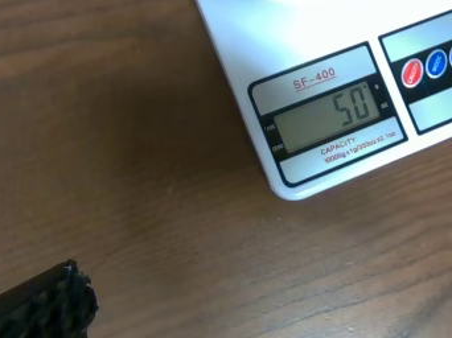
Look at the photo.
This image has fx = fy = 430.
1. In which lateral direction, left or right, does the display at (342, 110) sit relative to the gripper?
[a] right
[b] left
a
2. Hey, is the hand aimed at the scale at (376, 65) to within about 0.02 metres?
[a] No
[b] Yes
a
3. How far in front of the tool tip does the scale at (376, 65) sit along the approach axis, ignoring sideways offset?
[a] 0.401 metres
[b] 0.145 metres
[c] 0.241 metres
b
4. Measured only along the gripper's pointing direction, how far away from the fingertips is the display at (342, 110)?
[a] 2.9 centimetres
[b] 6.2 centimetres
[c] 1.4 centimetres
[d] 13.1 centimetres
d
